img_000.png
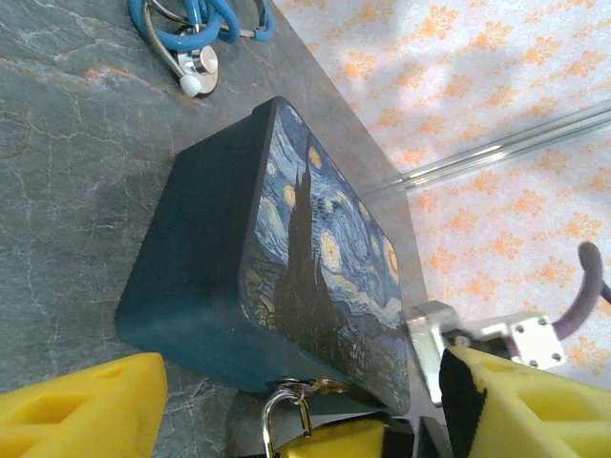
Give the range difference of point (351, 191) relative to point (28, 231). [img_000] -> The depth of point (351, 191) exceeds that of point (28, 231) by 106mm.
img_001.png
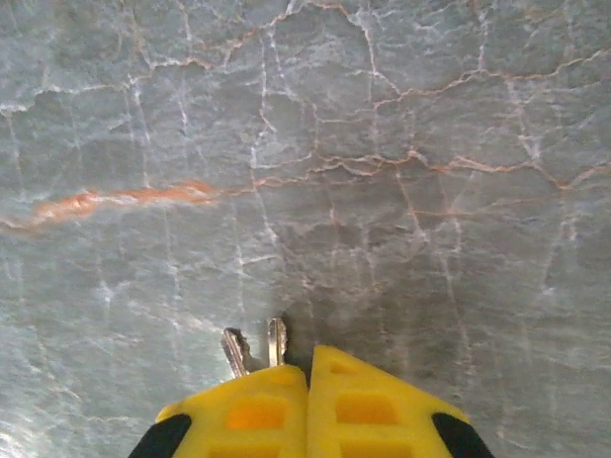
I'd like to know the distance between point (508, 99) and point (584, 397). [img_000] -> Going straight from point (508, 99) to point (584, 397) covers 734mm.
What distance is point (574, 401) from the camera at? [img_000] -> In camera coordinates, point (574, 401) has a depth of 67mm.
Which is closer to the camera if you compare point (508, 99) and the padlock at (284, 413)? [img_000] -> Of point (508, 99) and the padlock at (284, 413), the lower depth value goes to the padlock at (284, 413).
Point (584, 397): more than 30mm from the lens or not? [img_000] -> yes
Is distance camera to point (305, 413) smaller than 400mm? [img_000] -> yes
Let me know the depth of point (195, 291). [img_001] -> Point (195, 291) is at a depth of 101mm.
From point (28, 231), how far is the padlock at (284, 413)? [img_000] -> The 3D distance between point (28, 231) and the padlock at (284, 413) comes to 184mm.
